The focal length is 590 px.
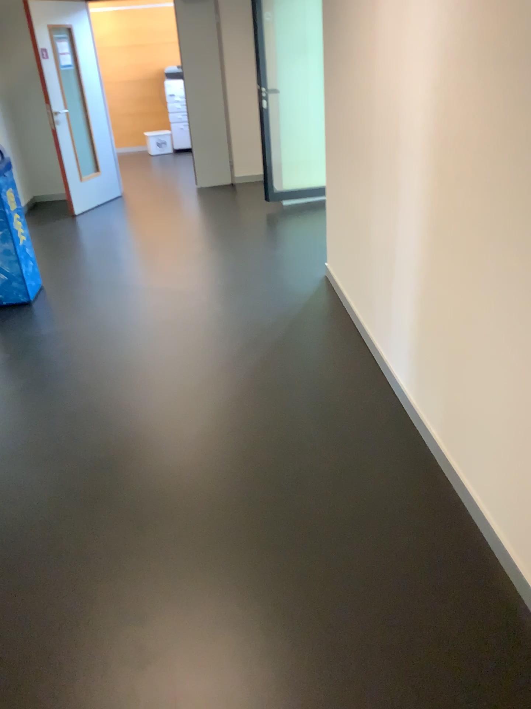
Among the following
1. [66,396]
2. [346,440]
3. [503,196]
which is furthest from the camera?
[66,396]

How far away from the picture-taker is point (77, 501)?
7.38ft

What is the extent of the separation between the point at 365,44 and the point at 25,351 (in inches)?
96.2

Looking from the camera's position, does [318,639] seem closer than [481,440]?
Yes

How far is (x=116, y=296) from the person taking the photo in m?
4.08

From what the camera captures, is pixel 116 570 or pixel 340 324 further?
pixel 340 324

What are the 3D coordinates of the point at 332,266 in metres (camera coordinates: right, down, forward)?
(0.43, -0.57, 3.85)

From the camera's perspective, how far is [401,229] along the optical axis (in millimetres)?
2441

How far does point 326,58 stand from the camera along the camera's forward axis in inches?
137

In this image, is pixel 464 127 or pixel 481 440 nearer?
pixel 464 127

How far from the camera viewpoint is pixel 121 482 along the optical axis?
7.64 feet

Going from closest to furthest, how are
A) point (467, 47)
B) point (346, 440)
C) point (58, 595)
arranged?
point (467, 47) < point (58, 595) < point (346, 440)

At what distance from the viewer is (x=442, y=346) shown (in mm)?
2127

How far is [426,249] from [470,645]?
1320mm

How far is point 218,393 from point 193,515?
2.70 ft

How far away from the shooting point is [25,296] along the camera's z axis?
13.1 ft

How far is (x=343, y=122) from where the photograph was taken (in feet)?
10.6

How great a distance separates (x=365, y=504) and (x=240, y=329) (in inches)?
62.0

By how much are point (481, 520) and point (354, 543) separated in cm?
43

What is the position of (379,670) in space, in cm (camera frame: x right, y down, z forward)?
(30, 85, 158)

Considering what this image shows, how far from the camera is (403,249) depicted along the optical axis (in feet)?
7.99

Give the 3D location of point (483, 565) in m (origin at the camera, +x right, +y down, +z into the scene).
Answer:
(0.69, 0.67, 1.86)

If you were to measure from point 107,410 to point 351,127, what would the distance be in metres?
1.89
